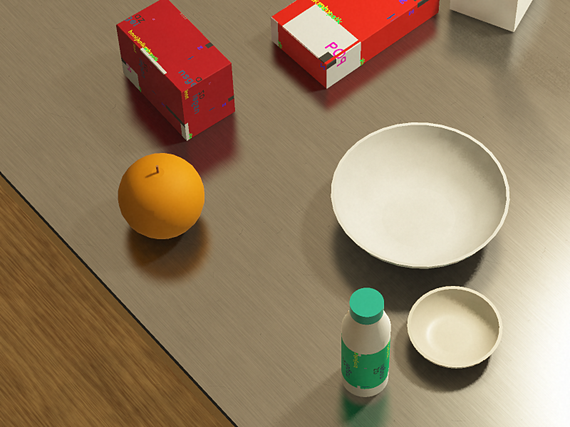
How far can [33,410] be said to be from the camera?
263.6cm

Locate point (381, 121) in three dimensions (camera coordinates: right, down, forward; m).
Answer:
(0.099, -0.095, 1.764)

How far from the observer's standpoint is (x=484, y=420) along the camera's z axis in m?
1.560

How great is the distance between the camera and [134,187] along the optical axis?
64.35 inches

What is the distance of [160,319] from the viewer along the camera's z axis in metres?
1.632

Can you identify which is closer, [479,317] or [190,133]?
[479,317]

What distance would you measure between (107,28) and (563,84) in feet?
1.609

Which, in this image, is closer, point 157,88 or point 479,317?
point 479,317

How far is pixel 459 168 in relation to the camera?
1703 mm

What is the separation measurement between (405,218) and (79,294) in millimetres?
1167

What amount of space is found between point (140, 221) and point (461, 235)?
31.3 centimetres

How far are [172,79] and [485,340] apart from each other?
0.404 metres

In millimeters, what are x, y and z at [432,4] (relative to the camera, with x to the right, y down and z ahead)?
(158, -223, 1827)

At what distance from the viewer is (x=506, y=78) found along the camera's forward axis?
1.792 metres

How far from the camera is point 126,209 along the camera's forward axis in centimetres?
164.3

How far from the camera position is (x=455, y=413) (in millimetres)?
1566
